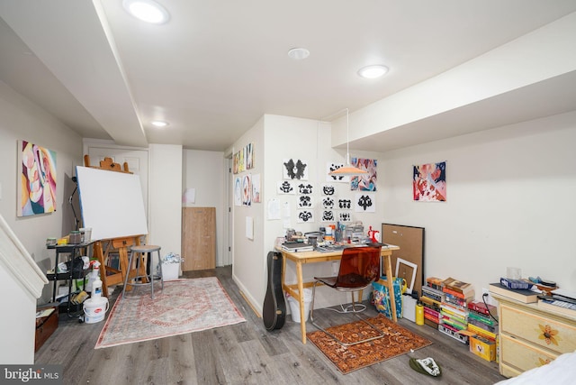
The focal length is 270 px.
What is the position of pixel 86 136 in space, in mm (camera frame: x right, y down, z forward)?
(-3194, -886, 4344)

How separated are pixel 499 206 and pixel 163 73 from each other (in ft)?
10.5

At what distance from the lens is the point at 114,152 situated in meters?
4.57

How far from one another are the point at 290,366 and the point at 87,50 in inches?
104

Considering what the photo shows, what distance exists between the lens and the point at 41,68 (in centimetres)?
220

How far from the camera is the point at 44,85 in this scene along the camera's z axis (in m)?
2.50

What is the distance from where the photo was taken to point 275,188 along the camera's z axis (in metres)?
3.25

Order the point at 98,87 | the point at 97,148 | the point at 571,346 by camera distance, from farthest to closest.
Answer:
the point at 97,148 → the point at 98,87 → the point at 571,346

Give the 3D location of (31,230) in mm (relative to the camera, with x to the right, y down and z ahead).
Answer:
(-2739, 403, 2916)

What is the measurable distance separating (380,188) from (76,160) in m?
4.58

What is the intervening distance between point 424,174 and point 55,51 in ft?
11.6

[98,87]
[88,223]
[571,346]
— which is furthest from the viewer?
[88,223]

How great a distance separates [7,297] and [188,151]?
4.67m

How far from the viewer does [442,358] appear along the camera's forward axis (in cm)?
235

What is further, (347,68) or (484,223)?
(484,223)

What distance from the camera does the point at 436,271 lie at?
3.14 metres

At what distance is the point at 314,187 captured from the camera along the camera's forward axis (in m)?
3.45

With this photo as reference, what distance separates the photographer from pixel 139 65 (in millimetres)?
2053

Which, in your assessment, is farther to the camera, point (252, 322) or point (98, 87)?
point (252, 322)

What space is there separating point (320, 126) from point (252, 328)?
250 centimetres

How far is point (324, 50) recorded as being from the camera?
1873 millimetres

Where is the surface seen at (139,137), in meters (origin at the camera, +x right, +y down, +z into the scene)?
(-2.12, -0.79, 3.93)

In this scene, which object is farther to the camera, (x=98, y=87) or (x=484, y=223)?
(x=484, y=223)
